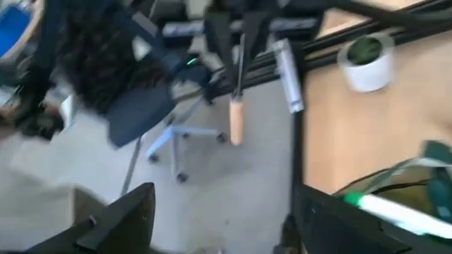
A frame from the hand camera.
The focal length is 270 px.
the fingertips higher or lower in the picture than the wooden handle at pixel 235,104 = Lower.
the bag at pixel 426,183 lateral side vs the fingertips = Right.
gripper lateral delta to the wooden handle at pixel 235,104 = 0.028m right.
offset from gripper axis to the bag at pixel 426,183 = 0.230m right and 0.081m down.
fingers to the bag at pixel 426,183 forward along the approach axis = 0.164m.
